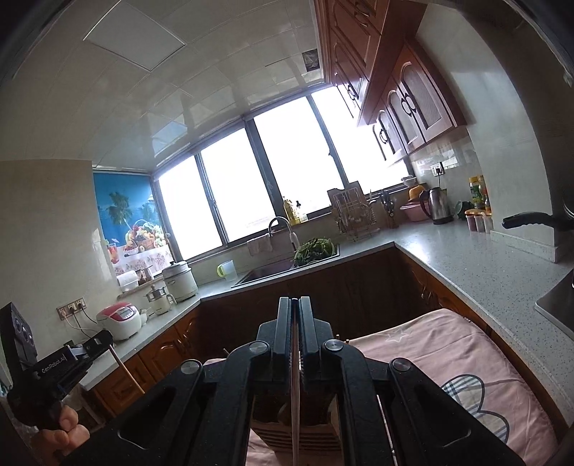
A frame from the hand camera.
true distance the spot at <164, 238> to the spot at <267, 255>: 1.3 m
the spot at <214, 250> or the spot at <267, 255> in front: the spot at <267, 255>
the spot at <309, 287> compared to the spot at <254, 260>, nearer: the spot at <309, 287>
farthest of the spot at <235, 200> and the spot at <229, 277>: the spot at <235, 200>
the spot at <164, 238> camera distance: 2.3 m
estimated 3D distance, the spot at <309, 287> to the spot at <254, 260>: 0.8 m
